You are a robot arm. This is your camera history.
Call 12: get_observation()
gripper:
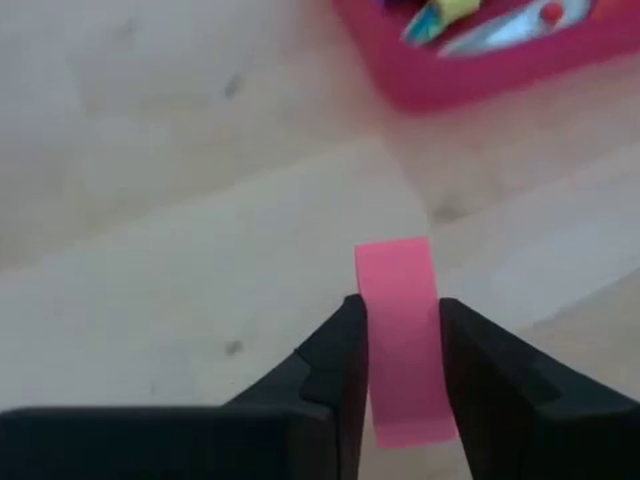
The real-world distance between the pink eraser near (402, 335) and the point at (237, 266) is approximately 0.07 m.
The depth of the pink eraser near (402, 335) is 0.10 m.
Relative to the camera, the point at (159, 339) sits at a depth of 0.14 m.
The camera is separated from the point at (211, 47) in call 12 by 0.18 m.
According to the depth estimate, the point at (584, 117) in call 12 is 0.17 m from the camera.
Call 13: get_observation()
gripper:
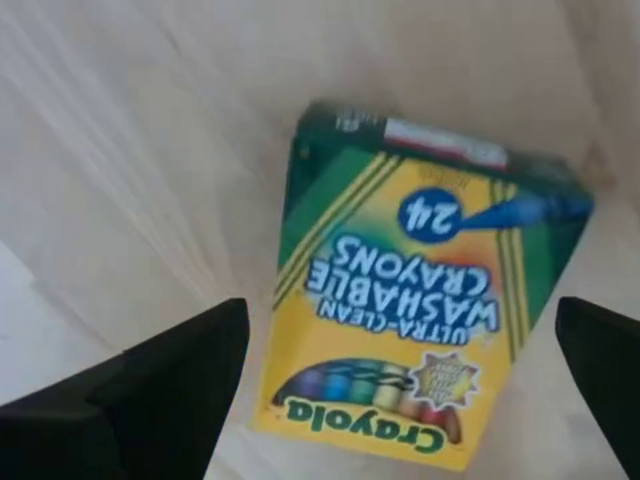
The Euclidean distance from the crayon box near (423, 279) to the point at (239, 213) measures 0.06 m.
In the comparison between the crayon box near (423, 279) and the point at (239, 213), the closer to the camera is the crayon box near (423, 279).
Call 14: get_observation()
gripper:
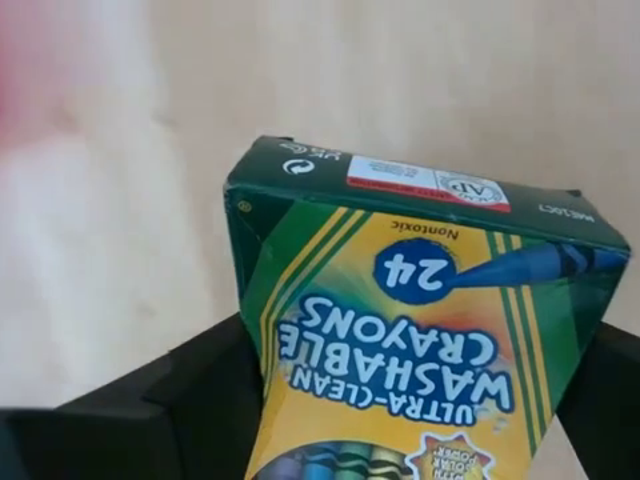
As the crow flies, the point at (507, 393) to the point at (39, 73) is 0.21 m.
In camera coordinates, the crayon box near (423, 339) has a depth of 0.08 m.
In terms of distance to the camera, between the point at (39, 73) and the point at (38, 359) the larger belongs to the point at (38, 359).
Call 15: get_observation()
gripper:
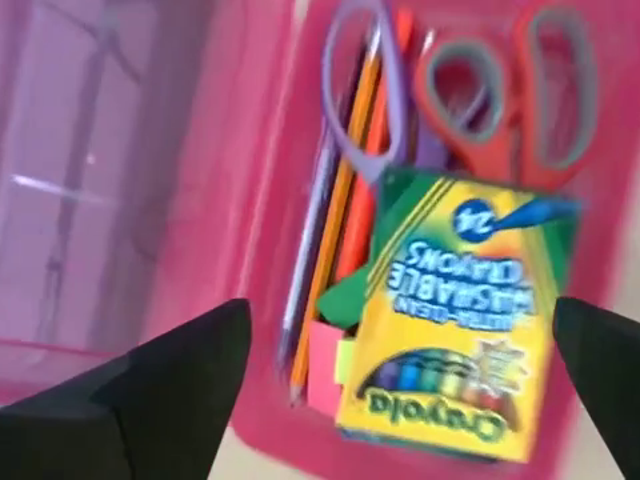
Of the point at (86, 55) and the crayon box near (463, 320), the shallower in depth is the crayon box near (463, 320).
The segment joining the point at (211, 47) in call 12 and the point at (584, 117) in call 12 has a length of 0.15 m.
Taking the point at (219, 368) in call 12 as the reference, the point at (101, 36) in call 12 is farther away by 0.04 m.
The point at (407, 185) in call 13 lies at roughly 0.10 m from the camera.
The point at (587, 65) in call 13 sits 0.10 m from the camera.
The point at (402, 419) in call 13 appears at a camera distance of 0.13 m.
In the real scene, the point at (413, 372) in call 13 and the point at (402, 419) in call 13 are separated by 0.02 m, point to point.
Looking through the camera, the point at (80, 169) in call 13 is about 0.14 m away.
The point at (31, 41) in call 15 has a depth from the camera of 0.24 m.
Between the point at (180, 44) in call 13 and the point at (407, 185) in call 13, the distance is 0.07 m.
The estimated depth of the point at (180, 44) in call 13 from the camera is 0.12 m.
